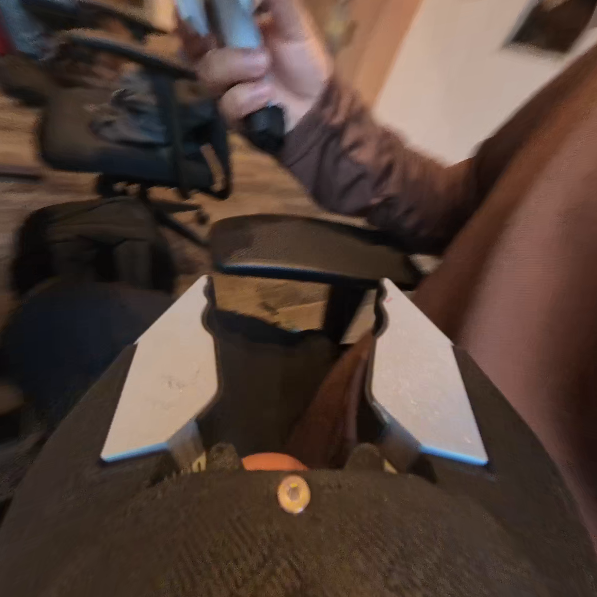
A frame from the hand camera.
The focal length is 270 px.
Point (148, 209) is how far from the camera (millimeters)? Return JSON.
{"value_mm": 657}
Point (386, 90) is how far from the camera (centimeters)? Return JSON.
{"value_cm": 245.6}
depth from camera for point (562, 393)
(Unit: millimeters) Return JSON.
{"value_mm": 123}
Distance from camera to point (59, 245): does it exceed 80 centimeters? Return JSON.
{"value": false}
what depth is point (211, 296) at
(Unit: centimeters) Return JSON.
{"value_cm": 11.7}
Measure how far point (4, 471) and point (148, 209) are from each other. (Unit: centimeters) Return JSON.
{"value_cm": 63.9}
